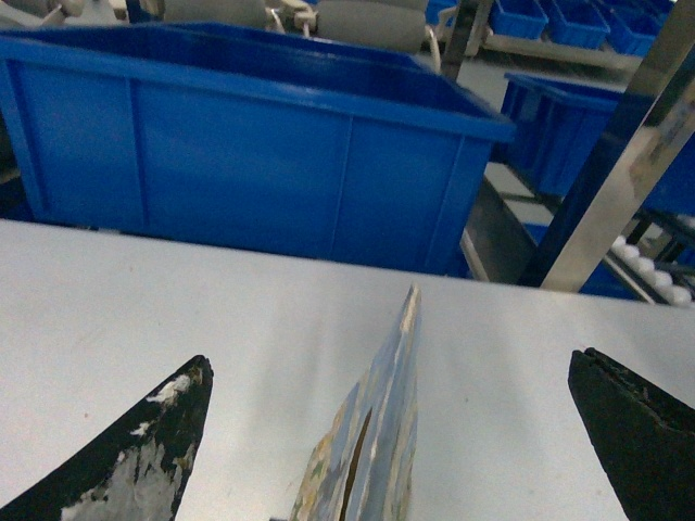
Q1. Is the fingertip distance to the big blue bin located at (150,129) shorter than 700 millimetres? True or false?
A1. true

